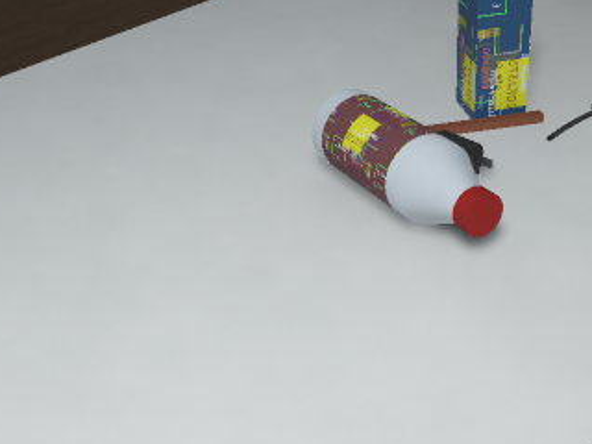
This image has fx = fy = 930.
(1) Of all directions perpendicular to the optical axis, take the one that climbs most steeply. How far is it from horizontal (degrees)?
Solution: about 60°
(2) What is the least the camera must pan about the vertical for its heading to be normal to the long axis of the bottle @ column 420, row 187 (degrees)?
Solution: about 62°
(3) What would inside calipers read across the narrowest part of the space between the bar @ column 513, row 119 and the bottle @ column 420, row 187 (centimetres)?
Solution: about 2.8 centimeters
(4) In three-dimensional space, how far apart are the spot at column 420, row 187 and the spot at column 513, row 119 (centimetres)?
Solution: about 19.3 centimeters
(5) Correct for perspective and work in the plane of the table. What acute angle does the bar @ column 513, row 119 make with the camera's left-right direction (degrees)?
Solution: about 8°
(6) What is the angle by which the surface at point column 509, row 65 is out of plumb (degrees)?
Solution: about 0°
